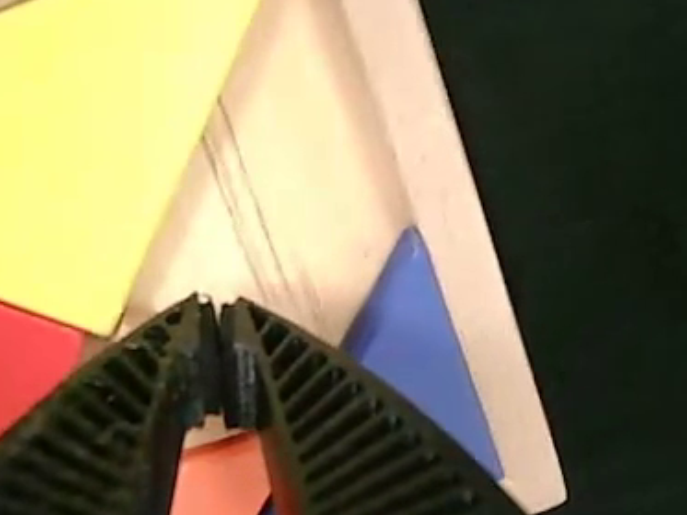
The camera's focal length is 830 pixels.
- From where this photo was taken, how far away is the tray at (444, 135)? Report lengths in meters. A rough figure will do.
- 0.13 m
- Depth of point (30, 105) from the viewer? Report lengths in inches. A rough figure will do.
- 4 in
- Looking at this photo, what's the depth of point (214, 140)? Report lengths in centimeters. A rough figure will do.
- 12 cm
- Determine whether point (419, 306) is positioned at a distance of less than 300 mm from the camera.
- yes
